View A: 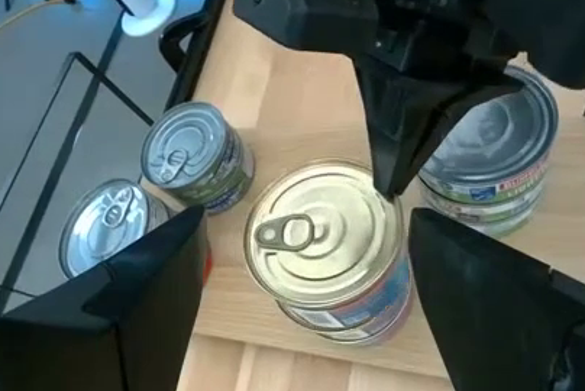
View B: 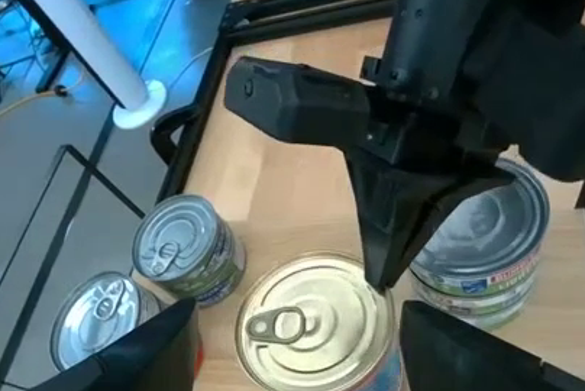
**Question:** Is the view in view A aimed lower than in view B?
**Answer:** yes

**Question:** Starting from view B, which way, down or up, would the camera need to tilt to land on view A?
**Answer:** down

